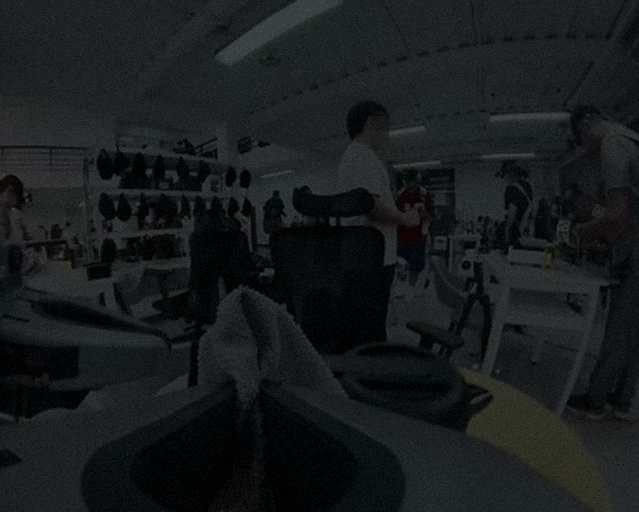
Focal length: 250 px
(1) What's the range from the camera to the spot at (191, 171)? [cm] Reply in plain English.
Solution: Maybe 263 cm.
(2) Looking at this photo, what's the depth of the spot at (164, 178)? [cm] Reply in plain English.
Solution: 240 cm, roughly.
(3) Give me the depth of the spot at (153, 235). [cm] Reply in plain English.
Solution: That's 224 cm.
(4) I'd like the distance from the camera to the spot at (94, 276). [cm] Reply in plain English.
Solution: It's about 106 cm away.
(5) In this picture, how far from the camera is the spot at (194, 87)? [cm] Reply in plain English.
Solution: Approximately 266 cm.
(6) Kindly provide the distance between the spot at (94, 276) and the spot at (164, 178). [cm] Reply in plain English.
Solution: It's about 174 cm.
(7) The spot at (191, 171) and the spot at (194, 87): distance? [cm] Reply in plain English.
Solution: Best guess: 122 cm.
